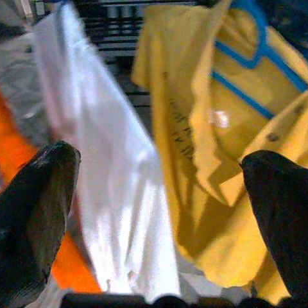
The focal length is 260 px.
Calculate the distance from the point at (38, 286) to the point at (304, 152). (in cm)
30.3 cm

Need depth of the point at (226, 67) from the camera. (in cm)
32.1 cm

How far away from the viewer does the point at (38, 286) sit (cm)?
6.6 cm

Distance of the point at (226, 67) relative to the point at (155, 51) (cm)?
14.4 cm

Guess how far the point at (271, 165) is from the lens. (in cm)
8.7 cm

how far away is the point at (155, 51) from the camera in this shot
(in cm)
41.8 cm

